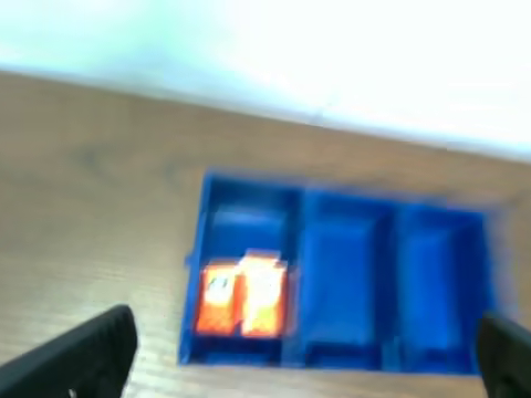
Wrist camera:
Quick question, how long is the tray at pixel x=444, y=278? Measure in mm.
295
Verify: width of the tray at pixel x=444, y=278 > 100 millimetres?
yep
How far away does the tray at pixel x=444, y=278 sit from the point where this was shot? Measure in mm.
424
